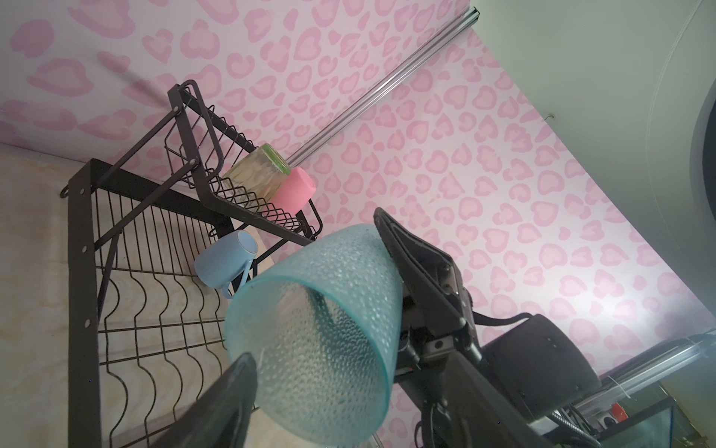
How far ahead of your fingertips is the dish rack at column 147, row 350, counting only the way the gripper faces?
Still 17.8 centimetres.
How far left or right should I steer the arm to line up with the pink tumbler?
For the pink tumbler: 10.1 centimetres left.
Along the approach direction, how far is the pink tumbler past the fingertips?
Approx. 39.3 centimetres.
Should the hand be moved left or right to match up with the dish rack?
I'd say left.
